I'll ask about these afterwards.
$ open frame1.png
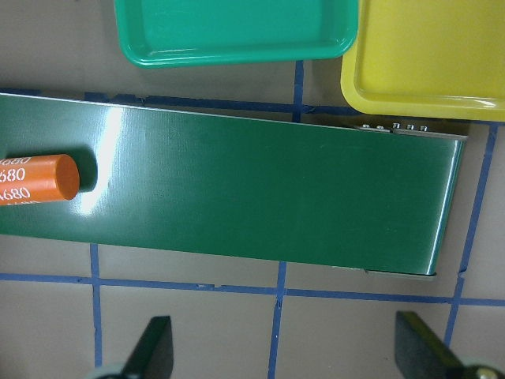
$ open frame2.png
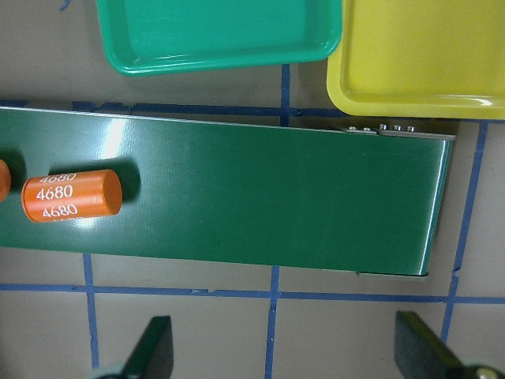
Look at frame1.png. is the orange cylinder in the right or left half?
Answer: left
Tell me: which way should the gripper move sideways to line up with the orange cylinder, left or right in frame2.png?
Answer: left
